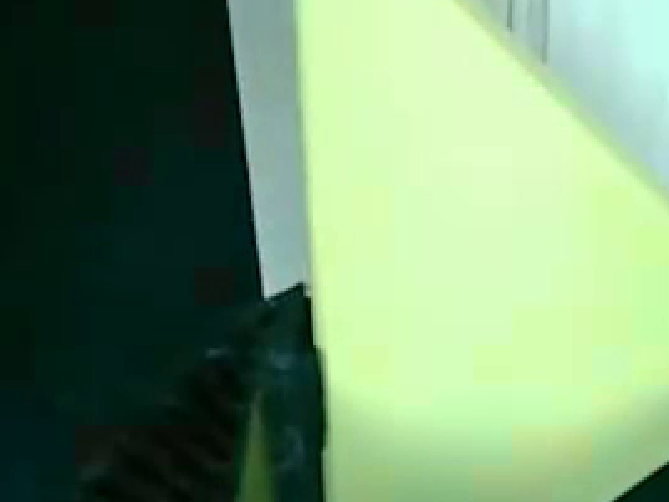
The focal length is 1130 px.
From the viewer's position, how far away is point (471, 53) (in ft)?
0.338

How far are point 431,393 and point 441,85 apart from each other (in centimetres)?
3.4

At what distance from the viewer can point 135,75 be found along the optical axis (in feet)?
0.458

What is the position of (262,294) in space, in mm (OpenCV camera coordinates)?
(-10, 6, 155)

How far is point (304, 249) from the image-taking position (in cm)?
14.5

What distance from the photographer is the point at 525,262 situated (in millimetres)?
112

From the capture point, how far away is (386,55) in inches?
4.11

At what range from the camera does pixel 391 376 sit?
4.72 inches

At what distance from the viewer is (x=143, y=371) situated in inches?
6.43

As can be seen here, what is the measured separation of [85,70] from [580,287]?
66 millimetres

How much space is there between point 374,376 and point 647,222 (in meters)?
0.033

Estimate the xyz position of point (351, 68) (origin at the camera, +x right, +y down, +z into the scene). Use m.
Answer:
(0.002, -0.017, 0.105)

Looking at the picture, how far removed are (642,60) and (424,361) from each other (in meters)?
0.046

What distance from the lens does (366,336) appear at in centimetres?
11.8

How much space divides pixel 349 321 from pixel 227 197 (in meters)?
0.036

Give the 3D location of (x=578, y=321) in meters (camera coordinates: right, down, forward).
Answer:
(0.025, 0.007, 0.114)

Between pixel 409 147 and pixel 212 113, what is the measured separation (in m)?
0.040

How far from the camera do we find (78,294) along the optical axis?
0.517 feet
